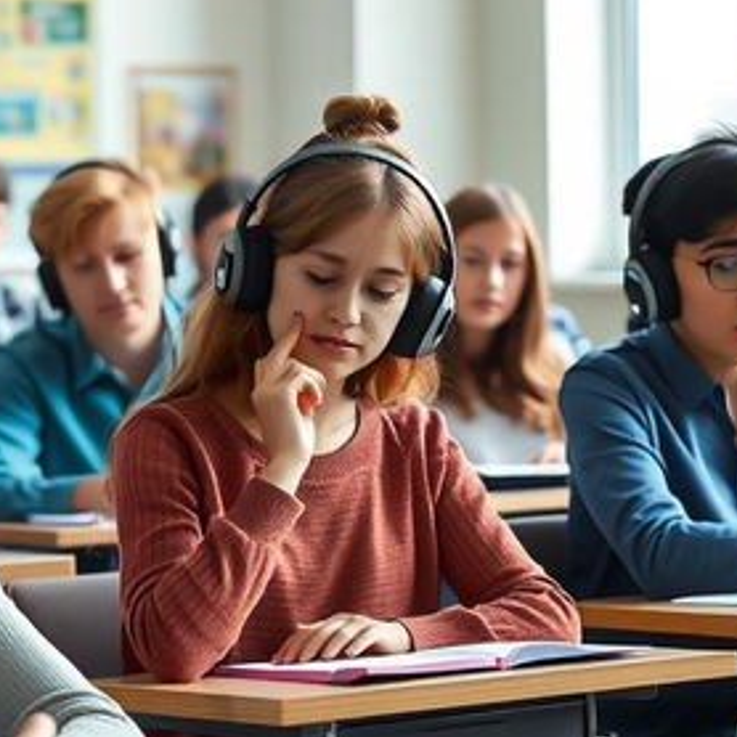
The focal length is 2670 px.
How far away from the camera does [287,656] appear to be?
2.76 meters

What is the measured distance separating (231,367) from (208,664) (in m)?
0.42

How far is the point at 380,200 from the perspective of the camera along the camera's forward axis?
9.76 ft

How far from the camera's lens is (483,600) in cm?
305

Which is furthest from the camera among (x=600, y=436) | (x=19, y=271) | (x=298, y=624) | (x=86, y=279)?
(x=19, y=271)

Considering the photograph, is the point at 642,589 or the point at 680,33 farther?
the point at 680,33

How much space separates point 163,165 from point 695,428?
14.1 ft

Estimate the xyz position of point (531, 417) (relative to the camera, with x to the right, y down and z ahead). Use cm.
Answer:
(31, 9, 514)

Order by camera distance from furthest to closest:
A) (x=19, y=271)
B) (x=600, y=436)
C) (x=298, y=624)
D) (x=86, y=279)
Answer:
(x=19, y=271) → (x=86, y=279) → (x=600, y=436) → (x=298, y=624)

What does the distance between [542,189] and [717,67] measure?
587 millimetres

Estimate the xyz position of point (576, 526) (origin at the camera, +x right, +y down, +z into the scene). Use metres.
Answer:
(0.27, 0.21, 3.53)

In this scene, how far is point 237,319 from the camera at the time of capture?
3000 mm

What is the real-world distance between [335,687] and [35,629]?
307 mm

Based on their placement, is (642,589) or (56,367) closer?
(642,589)

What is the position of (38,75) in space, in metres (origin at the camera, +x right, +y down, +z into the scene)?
(-0.92, -0.82, 7.40)

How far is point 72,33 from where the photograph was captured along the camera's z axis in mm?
7457

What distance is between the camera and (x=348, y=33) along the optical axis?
754 centimetres

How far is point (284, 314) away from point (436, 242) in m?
0.19

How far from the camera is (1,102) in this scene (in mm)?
7331

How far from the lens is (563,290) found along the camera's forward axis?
7464 mm

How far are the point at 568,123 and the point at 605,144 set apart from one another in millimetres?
157

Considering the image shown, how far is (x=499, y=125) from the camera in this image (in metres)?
7.66
